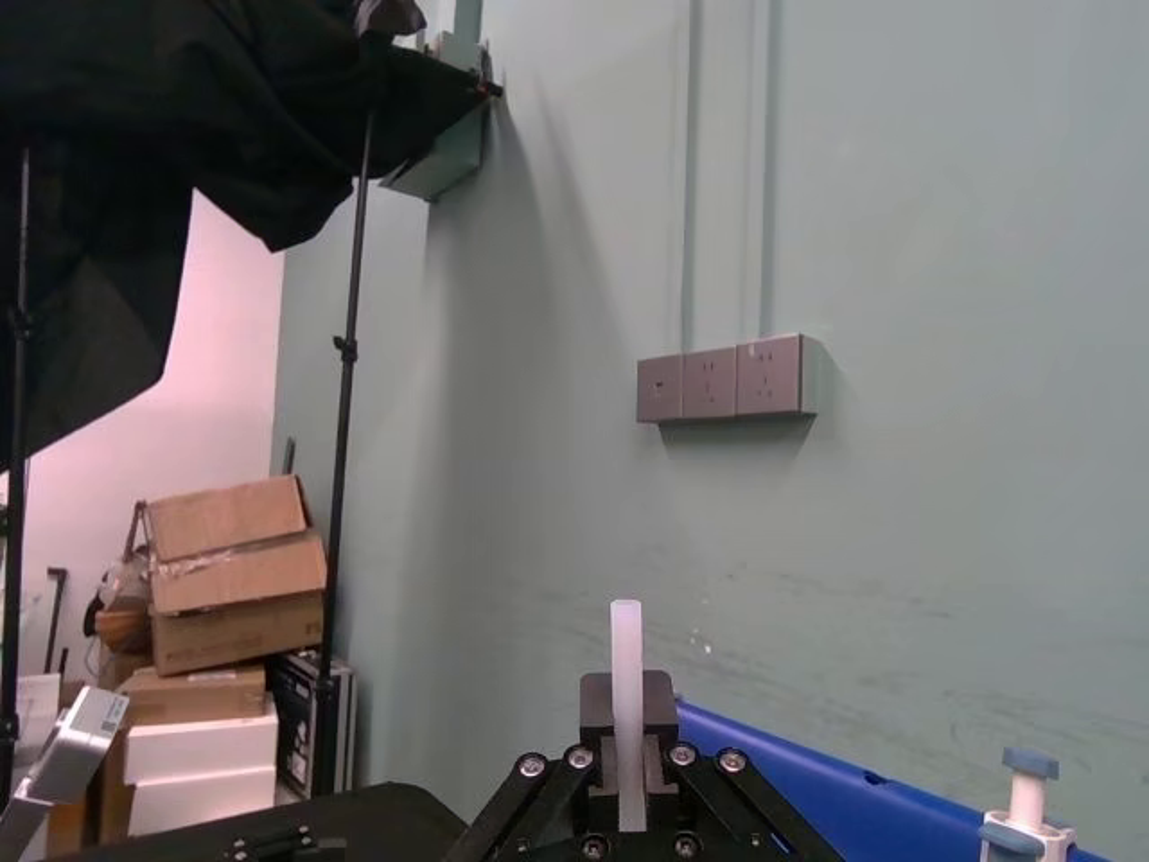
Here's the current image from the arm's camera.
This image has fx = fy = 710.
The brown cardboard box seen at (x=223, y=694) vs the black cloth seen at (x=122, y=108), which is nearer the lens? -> The black cloth
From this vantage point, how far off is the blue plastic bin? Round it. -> 32 cm
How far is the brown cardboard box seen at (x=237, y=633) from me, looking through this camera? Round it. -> 174 cm
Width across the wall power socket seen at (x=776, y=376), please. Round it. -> 8 cm
